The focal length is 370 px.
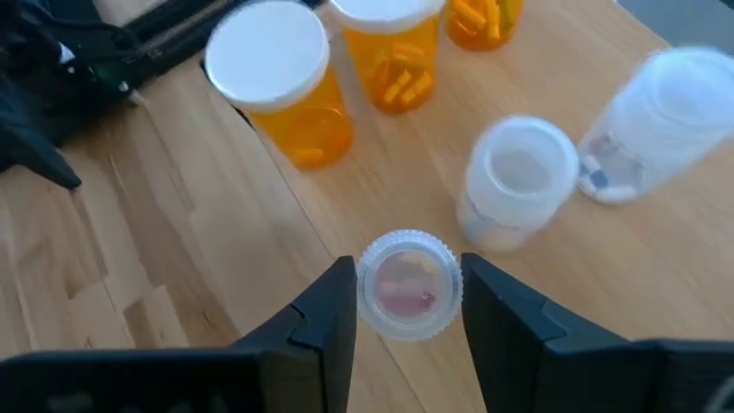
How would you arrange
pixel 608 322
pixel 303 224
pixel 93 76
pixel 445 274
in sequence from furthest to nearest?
pixel 93 76 > pixel 303 224 > pixel 608 322 > pixel 445 274

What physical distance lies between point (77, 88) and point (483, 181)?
446 mm

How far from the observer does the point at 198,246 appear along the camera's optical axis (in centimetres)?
34.2

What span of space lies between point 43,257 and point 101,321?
0.100m

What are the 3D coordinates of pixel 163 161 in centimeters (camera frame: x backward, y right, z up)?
(-37.5, -21.6, 4.8)

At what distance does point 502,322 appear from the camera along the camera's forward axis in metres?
0.074

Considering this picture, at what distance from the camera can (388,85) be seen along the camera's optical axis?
167mm

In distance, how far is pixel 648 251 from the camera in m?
0.151

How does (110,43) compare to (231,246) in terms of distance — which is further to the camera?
(110,43)

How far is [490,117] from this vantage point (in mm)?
180

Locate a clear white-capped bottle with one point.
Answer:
(410, 291)

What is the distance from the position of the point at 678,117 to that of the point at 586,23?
0.105 m

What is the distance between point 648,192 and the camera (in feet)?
0.499

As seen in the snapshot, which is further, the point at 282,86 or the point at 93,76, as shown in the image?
the point at 93,76

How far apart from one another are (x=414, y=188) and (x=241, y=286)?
0.710ft

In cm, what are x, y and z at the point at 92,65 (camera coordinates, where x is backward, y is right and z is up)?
(-37.7, -29.2, 14.6)

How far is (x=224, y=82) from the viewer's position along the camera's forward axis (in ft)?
0.421

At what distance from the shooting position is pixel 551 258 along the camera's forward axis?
6.15 inches
